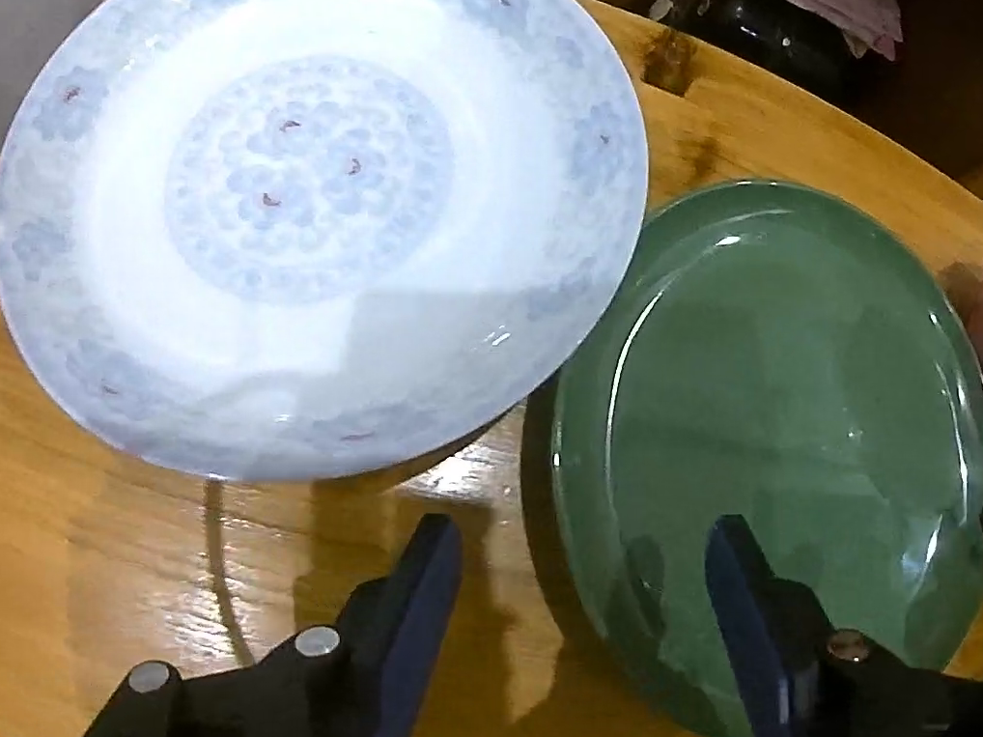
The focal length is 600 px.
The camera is 15.0 centimeters above the table.
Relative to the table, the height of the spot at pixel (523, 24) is 2.3 centimeters.
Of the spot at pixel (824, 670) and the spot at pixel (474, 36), the spot at pixel (474, 36) is lower.
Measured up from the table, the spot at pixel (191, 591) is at 0.0 centimeters.
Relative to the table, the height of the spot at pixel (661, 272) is 1.6 centimeters.
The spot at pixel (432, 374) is 1.9 centimeters above the table.
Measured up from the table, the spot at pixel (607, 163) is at 2.8 centimeters.
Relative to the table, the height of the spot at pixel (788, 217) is 1.8 centimeters.
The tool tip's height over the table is 2.2 centimeters.
